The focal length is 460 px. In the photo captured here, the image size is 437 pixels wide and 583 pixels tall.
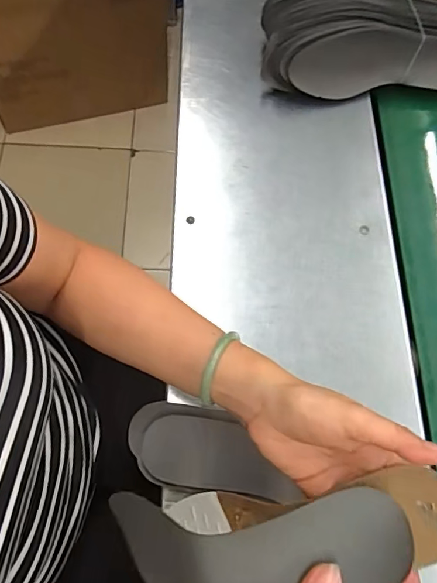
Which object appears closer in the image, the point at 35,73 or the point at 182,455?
the point at 182,455

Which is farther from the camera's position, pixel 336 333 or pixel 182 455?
pixel 336 333

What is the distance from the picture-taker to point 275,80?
1.790 feet

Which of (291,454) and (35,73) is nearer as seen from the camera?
(291,454)

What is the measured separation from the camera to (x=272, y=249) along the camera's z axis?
50.4cm

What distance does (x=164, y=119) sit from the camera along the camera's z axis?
1.42m

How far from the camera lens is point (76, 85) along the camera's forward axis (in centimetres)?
121.6

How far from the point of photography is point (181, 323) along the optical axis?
14.63 inches

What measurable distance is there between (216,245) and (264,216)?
66 millimetres

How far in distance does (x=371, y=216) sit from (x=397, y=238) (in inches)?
1.83

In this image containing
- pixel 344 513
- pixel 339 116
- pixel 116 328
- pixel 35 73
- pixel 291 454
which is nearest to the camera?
pixel 344 513

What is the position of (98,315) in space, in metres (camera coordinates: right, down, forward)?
(-0.101, 0.020, 0.382)

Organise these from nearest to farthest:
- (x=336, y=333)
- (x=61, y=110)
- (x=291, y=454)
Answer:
1. (x=291, y=454)
2. (x=336, y=333)
3. (x=61, y=110)

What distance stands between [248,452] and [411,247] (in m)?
0.31

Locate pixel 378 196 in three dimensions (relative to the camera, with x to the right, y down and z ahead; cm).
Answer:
(18.5, -11.1, 53.3)

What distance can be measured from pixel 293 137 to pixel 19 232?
1.224 feet

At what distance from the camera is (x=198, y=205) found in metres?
0.51

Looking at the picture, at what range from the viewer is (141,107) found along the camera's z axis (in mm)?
1413

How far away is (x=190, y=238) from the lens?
50.2cm

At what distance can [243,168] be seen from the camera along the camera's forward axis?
530 mm

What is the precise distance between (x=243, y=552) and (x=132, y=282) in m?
0.21

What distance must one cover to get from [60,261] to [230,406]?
17.9 cm

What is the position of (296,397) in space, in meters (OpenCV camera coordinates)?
(0.052, 0.070, 0.322)
